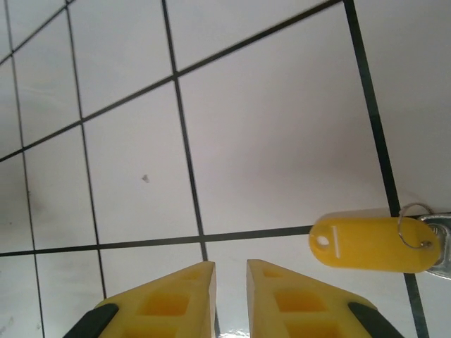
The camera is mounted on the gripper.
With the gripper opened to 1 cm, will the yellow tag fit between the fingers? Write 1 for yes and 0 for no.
0
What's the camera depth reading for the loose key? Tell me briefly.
Along the camera's viewing axis, the loose key is 10.5 cm out.
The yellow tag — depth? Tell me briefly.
Measured from the camera, the yellow tag is 11.5 cm away.
